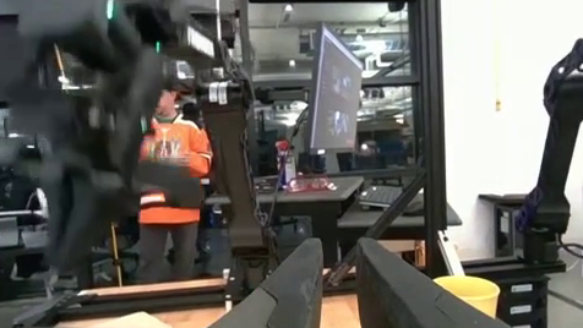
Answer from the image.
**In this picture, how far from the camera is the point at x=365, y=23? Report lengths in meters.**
Roughly 3.510 meters from the viewpoint.

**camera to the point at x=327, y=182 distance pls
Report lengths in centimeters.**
I'd say 150.1 centimeters.

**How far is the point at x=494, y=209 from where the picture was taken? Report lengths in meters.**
It's roughly 3.161 meters from the lens.

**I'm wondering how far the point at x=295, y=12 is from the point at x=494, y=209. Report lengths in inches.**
It comes to 92.9 inches.

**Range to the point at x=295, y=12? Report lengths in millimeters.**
Close to 3517 millimeters.

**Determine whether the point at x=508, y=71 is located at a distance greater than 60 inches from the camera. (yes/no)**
yes

